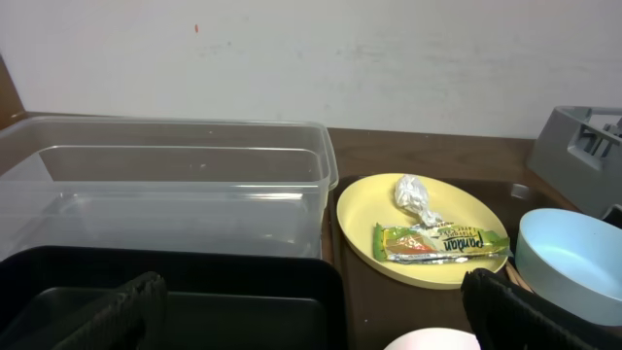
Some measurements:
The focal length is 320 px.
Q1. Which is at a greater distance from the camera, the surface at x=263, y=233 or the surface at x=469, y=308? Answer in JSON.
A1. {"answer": "surface at x=263, y=233"}

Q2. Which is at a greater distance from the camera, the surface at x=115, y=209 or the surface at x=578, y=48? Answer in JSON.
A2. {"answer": "surface at x=578, y=48"}

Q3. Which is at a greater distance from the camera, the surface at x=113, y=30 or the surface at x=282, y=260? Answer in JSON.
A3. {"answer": "surface at x=113, y=30"}

